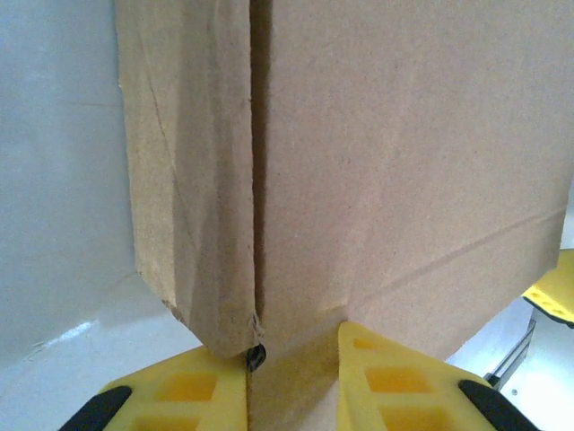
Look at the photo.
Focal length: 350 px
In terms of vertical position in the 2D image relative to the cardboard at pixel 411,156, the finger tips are further down.
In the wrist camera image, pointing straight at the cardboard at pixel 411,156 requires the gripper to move up.
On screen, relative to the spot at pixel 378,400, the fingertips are higher.
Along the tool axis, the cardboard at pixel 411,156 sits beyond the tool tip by 2.1 cm.
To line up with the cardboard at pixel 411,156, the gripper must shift right.
